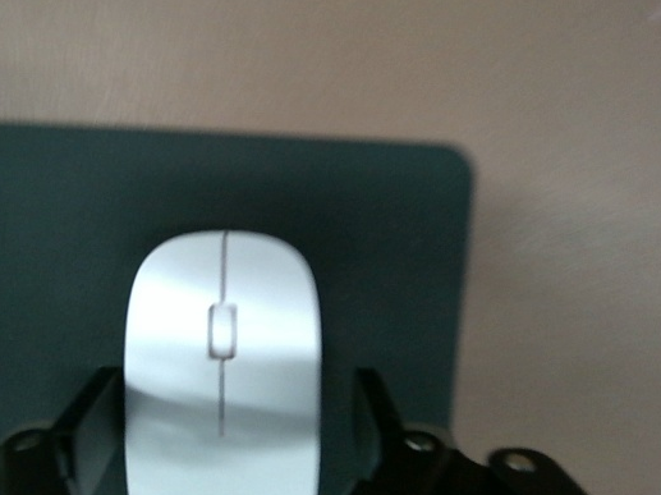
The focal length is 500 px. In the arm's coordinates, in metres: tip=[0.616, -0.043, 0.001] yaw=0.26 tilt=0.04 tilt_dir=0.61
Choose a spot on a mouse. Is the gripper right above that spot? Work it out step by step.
Mouse: pixel (223, 353)
Spot straight below the gripper: (237, 405)
Error right in the picture ≈ -0.003 m
Error up in the picture ≈ 0.023 m
Picture right, in the arm's axes = (cos(yaw), sin(yaw)) = (cos(0.26), sin(0.26)) = (0.966, 0.257)
Picture up, in the arm's axes = (-sin(yaw), cos(yaw)) = (-0.257, 0.966)
Move = error right × picture right + error up × picture up = -0.003 × (0.966, 0.257) + 0.023 × (-0.257, 0.966) = (-0.009, 0.021) m
Target = tip + move = (0.616, -0.043) + (-0.009, 0.021) = (0.607, -0.022) m
Distance to move = √((-0.009)² + 0.021²) = 0.023 m
Lined up (within 0.02 m)? 0.023 ≥ 0.02, so no
